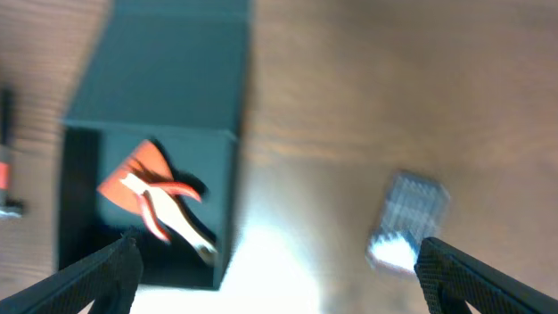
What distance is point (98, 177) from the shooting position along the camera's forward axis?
40.0 cm

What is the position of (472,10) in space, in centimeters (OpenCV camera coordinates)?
(26.7, -20.2, 39.6)

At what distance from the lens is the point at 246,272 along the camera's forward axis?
0.413m

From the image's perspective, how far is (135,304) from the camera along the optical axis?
41.5cm

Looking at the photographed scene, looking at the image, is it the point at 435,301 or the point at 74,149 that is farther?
the point at 74,149

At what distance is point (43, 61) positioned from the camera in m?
0.400

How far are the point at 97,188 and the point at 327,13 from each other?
403 mm

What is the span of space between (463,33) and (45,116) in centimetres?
59.6

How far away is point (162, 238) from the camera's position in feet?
1.320

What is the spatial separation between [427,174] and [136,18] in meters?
0.460

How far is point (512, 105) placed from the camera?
15.80 inches

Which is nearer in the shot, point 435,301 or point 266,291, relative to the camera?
point 435,301

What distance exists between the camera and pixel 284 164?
40.6 cm

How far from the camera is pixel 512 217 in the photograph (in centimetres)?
40.8

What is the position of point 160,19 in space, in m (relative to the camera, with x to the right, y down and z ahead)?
(-0.164, -0.192, 0.397)

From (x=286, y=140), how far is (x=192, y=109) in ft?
0.442

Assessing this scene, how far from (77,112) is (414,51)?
43.5 cm

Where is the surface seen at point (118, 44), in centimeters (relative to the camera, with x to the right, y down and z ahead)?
(-21.0, -14.8, 37.4)

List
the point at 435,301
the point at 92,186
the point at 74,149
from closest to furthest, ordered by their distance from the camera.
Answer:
1. the point at 435,301
2. the point at 74,149
3. the point at 92,186

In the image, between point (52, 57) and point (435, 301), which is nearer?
point (435, 301)

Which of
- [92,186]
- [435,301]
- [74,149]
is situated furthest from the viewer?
[92,186]

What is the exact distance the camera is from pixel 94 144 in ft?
1.268

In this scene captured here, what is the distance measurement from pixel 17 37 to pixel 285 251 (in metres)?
0.483
